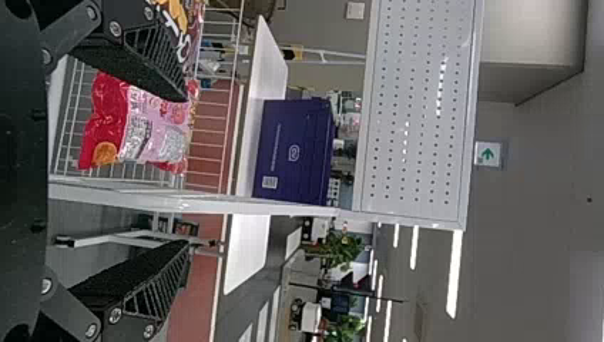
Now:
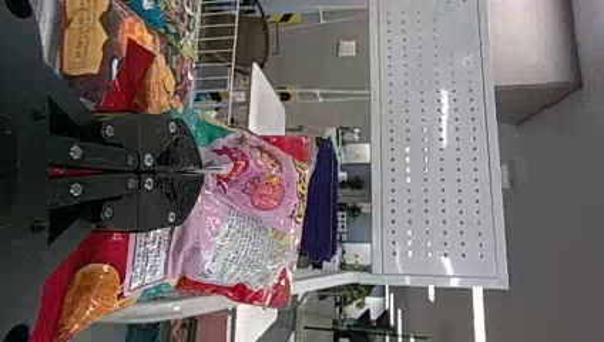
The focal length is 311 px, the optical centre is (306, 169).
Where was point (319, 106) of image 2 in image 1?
[322, 68]
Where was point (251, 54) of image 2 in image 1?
[257, 6]
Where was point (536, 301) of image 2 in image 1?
[506, 272]
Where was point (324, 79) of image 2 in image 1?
[329, 39]
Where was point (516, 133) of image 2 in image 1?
[514, 112]
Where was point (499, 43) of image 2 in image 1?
[509, 19]
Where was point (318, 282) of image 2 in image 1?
[303, 209]
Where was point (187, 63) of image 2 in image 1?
[198, 5]
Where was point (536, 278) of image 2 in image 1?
[510, 252]
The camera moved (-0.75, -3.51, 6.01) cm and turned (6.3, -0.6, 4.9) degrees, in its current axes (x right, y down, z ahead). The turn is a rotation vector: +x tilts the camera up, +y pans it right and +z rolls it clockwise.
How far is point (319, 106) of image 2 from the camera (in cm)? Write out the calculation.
In image 1: (322, 68)
Lens distortion: small
Corrected for the turn = (322, 68) rotated by (-6.3, 0.6, -4.9) degrees = (318, 103)
Shift in y = 103 - 106 = -3 px, too small to triangulate
Depth by eye: about 249.0 cm
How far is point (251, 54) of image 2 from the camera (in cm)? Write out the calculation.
In image 1: (257, 6)
Lens distortion: small
Corrected for the turn = (257, 6) rotated by (-6.3, 0.6, -4.9) degrees = (251, 52)
Shift in y = 52 - 54 = -2 px, too small to triangulate
Depth by eye: about 171.2 cm
